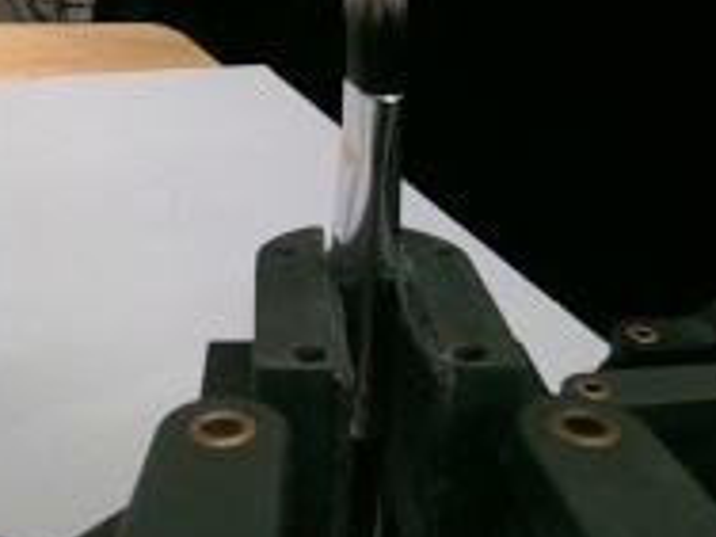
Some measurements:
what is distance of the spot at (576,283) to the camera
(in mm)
About 1194 millimeters.
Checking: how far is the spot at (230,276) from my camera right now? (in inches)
Close to 15.5 inches.
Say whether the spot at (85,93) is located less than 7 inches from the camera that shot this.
Nope.
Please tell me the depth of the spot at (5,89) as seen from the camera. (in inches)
It's roughly 17.1 inches from the lens.
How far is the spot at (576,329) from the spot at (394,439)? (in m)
Straight line: 0.426 meters.
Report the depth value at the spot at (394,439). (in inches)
Looks like 3.7 inches.
